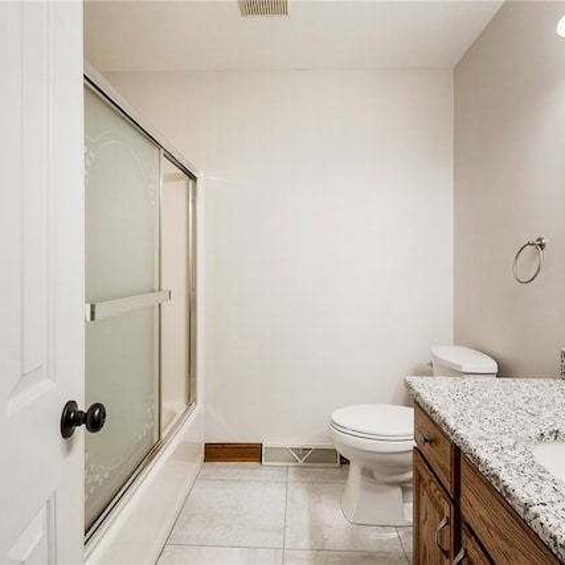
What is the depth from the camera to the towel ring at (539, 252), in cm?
157.0
